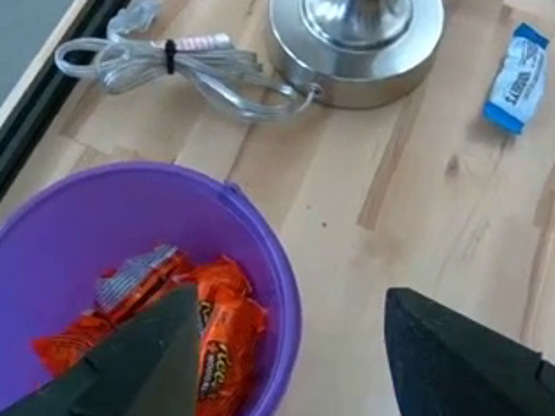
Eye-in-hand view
Q1. camera-to-surface at 18,69 minus camera-to-surface at 272,348?
A1. 117.9cm

Q2. Depth to the surface at 282,99, please.
A2. 41.7cm

Q3. The surface at 279,120 is how far from the camera?
A3. 41.1cm

Q4. How distant is the surface at 226,60 from the surface at 481,369?
A4. 34.7cm

